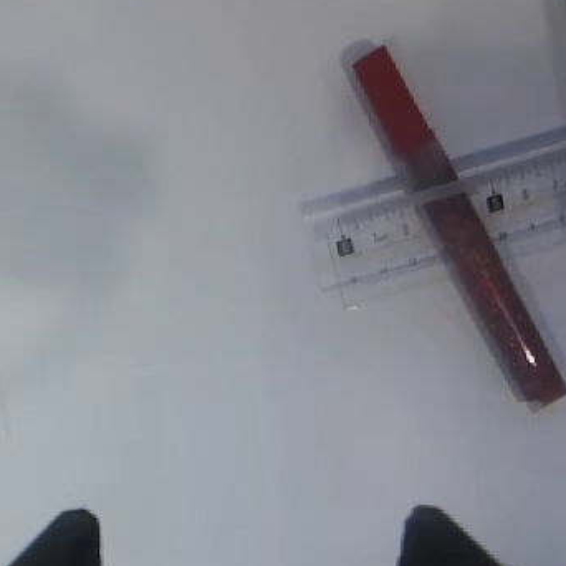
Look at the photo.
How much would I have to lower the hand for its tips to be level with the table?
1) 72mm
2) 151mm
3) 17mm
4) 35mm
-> 2)
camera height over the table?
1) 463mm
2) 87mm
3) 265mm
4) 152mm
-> 3)
